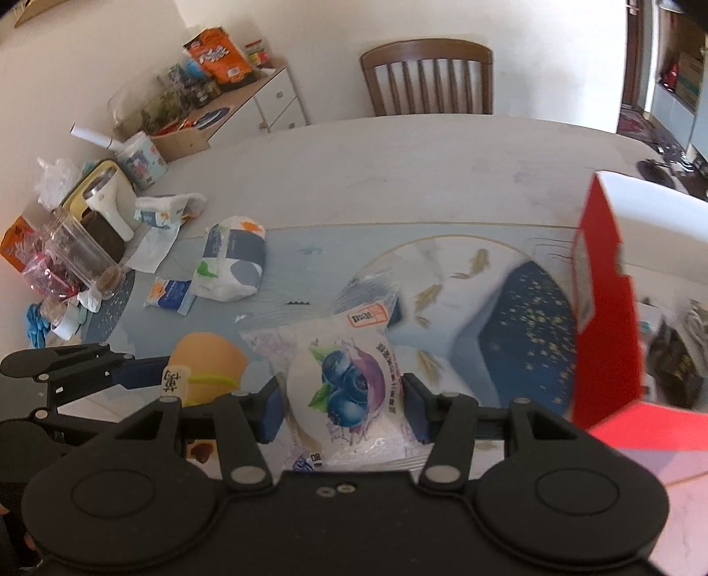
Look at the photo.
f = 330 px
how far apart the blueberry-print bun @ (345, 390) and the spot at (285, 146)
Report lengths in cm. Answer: approx. 57.8 cm
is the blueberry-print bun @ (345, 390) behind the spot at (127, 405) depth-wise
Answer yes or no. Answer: no
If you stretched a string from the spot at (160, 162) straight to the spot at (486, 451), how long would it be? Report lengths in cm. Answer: approx. 87.6 cm
